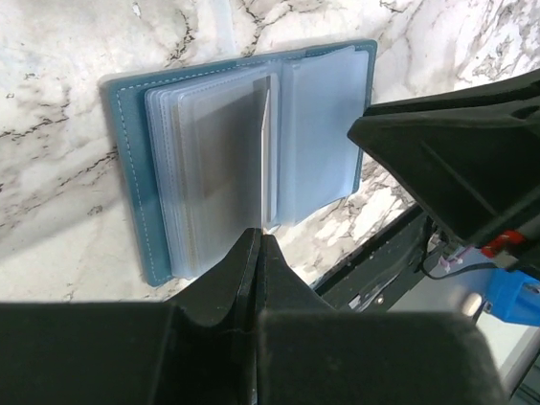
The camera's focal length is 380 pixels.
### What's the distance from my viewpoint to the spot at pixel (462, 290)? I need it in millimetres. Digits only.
679

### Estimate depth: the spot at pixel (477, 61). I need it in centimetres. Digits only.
33.0

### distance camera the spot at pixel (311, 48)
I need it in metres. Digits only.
0.192

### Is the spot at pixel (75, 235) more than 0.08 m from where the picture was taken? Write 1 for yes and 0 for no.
1

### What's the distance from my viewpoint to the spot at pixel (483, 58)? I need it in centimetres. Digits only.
33.5

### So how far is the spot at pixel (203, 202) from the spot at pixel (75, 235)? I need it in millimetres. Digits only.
55

